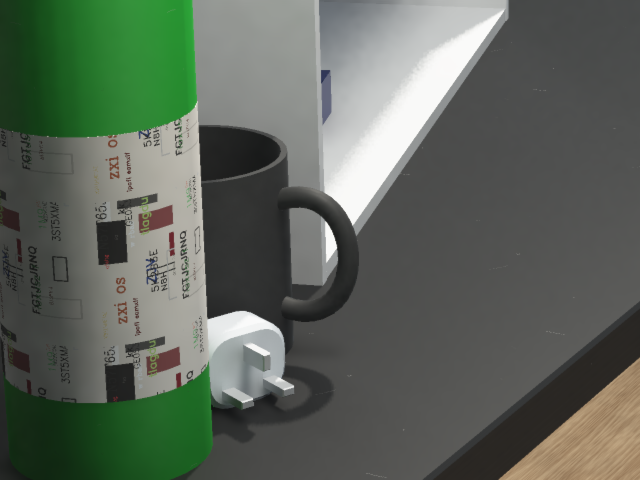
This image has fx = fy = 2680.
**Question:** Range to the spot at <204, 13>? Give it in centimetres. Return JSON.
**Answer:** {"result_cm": 130}

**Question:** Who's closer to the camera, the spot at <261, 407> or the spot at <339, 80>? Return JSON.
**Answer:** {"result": "spot at <261, 407>"}

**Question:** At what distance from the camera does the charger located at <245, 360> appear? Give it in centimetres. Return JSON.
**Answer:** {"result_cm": 119}

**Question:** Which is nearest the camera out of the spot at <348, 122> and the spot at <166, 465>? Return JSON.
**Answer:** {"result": "spot at <166, 465>"}

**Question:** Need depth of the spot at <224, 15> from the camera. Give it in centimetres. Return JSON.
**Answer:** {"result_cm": 130}

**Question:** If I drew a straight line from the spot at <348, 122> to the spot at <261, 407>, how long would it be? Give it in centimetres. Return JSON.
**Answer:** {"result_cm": 39}

